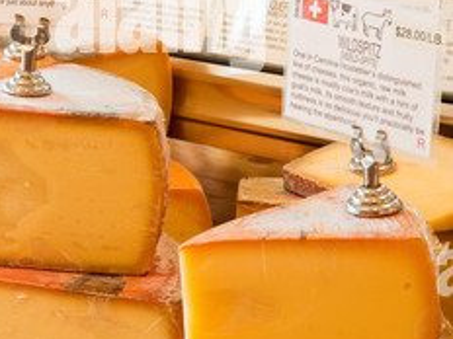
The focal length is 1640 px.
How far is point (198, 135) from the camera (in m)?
1.213
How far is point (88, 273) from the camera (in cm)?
101.2
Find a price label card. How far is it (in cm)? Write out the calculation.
Pixel: (366, 65)
Edges: (289, 18), (436, 112)
Apparent size = sqrt((436 - 289)^2 + (112 - 18)^2) = 174 px
Physical size ≈ 10.8 cm
Distance from the camera = focal length * physical size / apparent size = 1640 * 10.8 / 174 = 101.8 cm
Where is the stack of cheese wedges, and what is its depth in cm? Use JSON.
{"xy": [47, 267], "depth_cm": 101.6}
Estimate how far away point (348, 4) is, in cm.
102.2
